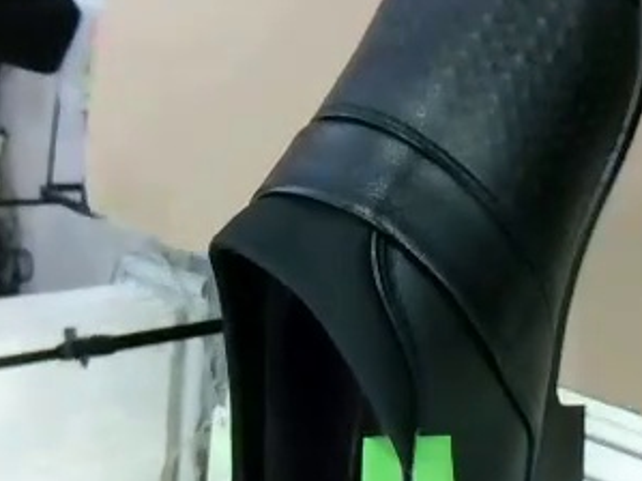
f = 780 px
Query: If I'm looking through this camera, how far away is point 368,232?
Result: 14.5 centimeters.
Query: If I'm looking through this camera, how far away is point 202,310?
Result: 194.3 centimeters.
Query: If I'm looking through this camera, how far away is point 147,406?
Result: 100.3 centimeters.
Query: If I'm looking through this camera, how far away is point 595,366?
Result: 37.1 centimeters.
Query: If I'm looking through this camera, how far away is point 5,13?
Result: 162.1 centimeters.
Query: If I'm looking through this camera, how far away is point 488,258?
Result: 15.2 centimeters.
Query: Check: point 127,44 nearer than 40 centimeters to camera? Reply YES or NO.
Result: NO.
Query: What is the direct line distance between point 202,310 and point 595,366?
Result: 163.5 centimeters.
